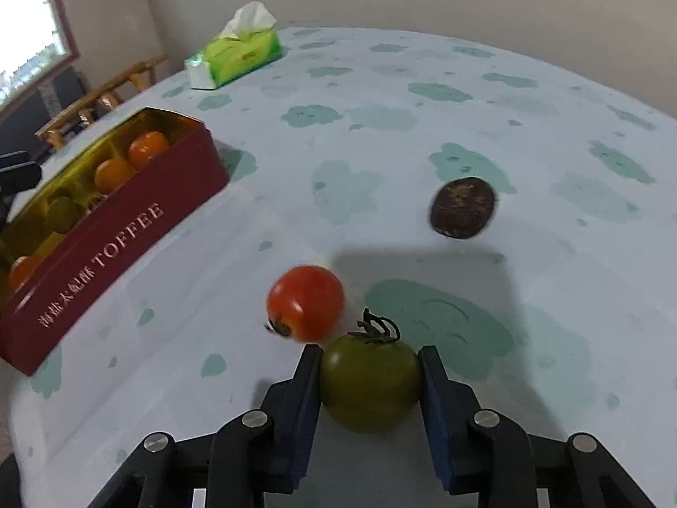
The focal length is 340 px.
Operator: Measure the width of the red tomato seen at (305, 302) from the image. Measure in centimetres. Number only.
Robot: 3.3
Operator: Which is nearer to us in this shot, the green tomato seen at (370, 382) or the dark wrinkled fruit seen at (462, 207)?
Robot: green tomato
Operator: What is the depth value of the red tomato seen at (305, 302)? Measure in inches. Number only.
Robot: 5.3
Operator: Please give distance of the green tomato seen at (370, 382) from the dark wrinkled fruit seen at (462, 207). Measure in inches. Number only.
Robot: 4.0
